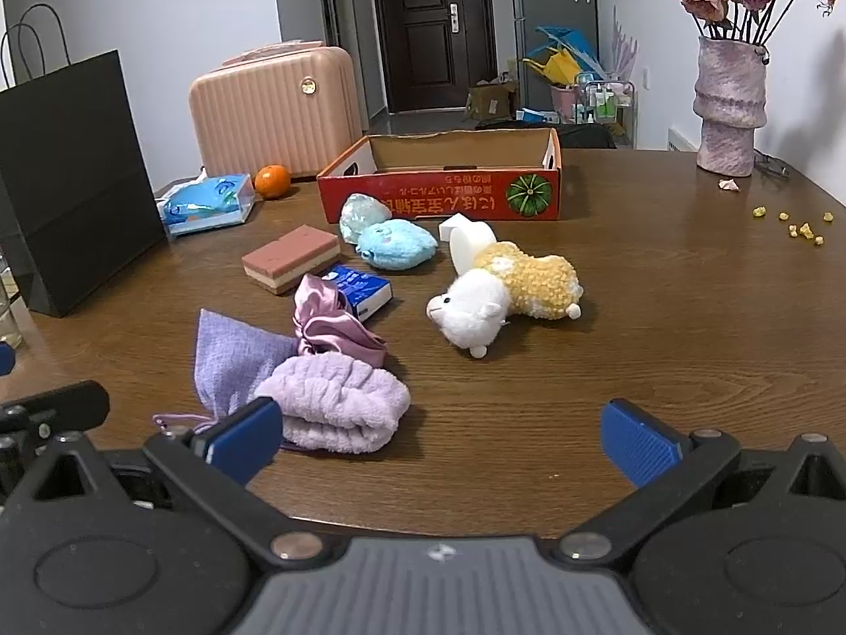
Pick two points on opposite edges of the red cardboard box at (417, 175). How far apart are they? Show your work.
True size ~ 32.6 cm
Edge pixels: (317, 177), (560, 173)
Apparent size = sqrt((560 - 317)**2 + (177 - 173)**2) = 243 px
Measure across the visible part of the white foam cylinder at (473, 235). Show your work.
True size ~ 5.2 cm
Edge pixels: (452, 259), (485, 223)
Apparent size = sqrt((485 - 452)**2 + (259 - 223)**2) = 49 px
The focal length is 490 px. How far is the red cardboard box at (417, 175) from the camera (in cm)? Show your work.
Distance from the camera = focal length * true size / apparent size = 490 * 32.6 / 243 = 65.7 cm
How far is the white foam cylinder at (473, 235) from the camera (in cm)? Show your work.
Distance from the camera = focal length * true size / apparent size = 490 * 5.2 / 49 = 52.0 cm
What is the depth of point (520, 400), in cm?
36.8
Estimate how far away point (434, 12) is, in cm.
447.5
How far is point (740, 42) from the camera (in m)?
0.62
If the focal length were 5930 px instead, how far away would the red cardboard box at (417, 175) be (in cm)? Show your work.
Distance from the camera = focal length * true size / apparent size = 5930 * 32.6 / 243 = 795.5 cm
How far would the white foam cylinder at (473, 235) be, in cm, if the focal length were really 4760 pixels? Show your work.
Distance from the camera = focal length * true size / apparent size = 4760 * 5.2 / 49 = 505.1 cm
